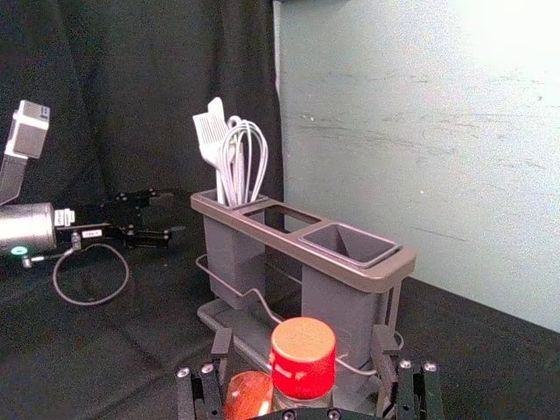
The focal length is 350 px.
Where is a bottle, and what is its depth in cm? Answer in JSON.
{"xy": [302, 358], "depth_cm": 13.9}
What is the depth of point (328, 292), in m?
0.26
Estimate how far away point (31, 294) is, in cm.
47.8
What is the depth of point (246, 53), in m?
0.90
